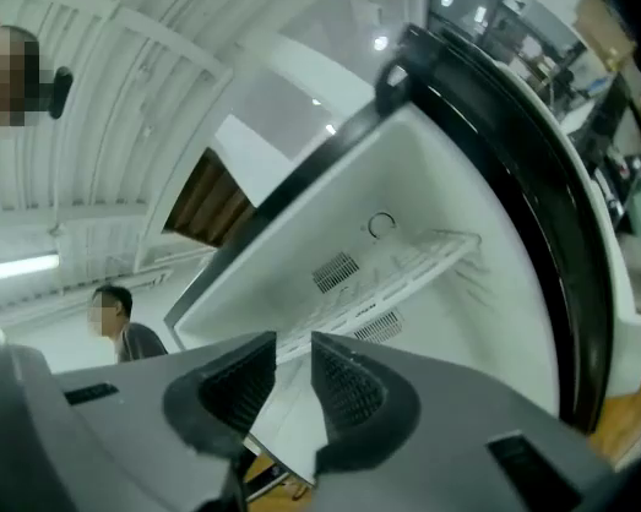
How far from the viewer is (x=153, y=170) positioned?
1354 millimetres

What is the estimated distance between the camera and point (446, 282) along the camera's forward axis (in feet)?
1.007

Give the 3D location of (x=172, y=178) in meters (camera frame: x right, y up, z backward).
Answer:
(-1.436, 0.767, -1.372)

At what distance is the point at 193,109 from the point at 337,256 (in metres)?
1.808

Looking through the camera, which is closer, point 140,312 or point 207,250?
point 140,312

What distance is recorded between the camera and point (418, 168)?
0.151 metres

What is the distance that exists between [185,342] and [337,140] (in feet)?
1.064

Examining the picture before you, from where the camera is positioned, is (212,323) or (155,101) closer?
(212,323)

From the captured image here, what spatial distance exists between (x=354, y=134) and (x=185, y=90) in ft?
6.219

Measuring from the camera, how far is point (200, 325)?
250mm

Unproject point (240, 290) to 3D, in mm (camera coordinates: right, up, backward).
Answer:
(-120, -55, -263)

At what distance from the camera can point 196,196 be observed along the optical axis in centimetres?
187.8

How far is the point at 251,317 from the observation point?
0.350 meters

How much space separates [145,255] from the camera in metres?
1.913

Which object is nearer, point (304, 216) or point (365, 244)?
point (304, 216)

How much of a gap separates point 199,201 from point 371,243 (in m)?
2.408

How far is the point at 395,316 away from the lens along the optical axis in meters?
0.343
